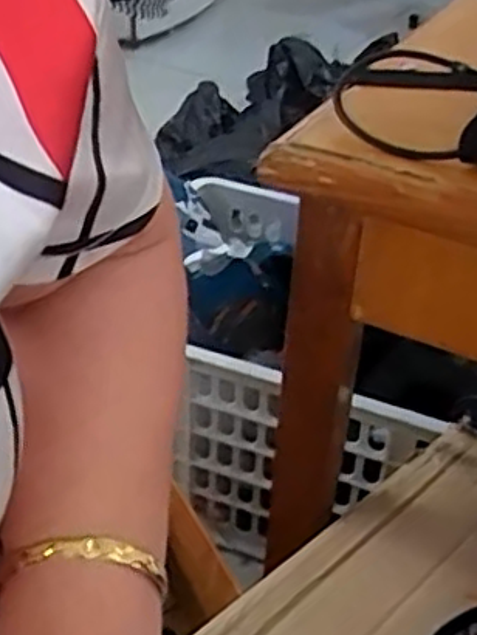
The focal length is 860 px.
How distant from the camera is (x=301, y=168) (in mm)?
494

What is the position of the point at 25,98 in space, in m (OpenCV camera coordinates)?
(-0.051, -0.052, 0.207)

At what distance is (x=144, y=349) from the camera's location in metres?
0.353

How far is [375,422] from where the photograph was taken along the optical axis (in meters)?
0.782

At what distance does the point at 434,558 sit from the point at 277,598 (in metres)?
0.117

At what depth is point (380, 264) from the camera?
0.518 metres

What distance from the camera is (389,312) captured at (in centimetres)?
53.5

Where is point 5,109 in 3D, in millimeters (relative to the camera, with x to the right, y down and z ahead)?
(-55, -49, 205)

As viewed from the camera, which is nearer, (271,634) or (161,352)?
(161,352)

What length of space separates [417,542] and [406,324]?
19.2cm

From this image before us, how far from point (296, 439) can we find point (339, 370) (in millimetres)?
76

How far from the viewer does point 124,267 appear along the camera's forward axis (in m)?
0.362

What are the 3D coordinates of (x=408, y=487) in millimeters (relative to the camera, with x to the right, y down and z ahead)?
(135, 134, 686)

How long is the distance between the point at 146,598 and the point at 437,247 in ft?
0.862

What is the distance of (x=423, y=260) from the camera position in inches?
19.48

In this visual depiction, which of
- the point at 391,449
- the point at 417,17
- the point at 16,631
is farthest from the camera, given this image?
the point at 417,17

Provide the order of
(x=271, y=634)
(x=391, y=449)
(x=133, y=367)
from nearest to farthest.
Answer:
(x=133, y=367)
(x=271, y=634)
(x=391, y=449)

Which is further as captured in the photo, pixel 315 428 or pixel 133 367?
pixel 315 428

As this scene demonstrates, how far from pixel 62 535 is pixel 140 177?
13.6cm

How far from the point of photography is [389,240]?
0.502m

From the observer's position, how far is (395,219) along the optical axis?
488 mm

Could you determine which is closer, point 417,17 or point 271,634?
point 271,634

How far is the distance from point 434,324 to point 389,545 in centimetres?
19.7
